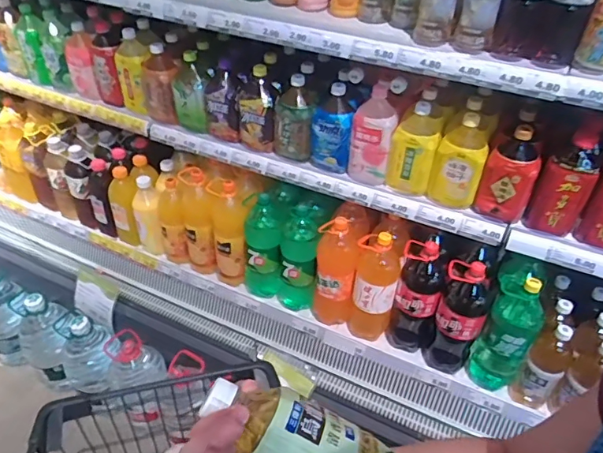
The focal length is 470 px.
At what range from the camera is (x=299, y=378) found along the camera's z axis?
1126 millimetres

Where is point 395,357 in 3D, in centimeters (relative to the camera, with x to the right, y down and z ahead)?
(23.3, 32.4, 117.6)

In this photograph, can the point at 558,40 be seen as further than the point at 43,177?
No

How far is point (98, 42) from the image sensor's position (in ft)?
3.933

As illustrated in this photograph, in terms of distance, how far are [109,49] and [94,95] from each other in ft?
0.570

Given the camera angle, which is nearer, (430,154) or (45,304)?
(430,154)

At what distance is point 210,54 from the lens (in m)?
1.161

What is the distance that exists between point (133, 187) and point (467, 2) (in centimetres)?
99.9

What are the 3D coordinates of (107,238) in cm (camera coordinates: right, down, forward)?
(-60.7, 3.8, 148.3)

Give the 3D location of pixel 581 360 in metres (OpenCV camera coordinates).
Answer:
(0.579, 0.277, 0.980)

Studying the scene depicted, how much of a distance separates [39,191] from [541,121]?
1.450 m

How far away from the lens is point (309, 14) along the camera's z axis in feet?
3.083

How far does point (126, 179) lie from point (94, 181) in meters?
0.124

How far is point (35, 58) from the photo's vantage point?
4.308 feet

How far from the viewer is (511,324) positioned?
982 mm

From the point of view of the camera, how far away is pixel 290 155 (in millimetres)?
1119

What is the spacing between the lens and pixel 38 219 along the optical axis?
1.570 m

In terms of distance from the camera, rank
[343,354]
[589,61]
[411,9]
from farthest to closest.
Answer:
[343,354]
[411,9]
[589,61]

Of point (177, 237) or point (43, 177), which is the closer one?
point (177, 237)

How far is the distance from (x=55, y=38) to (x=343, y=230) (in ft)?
3.123

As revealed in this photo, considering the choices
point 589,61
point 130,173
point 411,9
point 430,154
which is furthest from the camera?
point 130,173

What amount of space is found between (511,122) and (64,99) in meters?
1.180

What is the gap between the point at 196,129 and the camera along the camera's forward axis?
47.90 inches
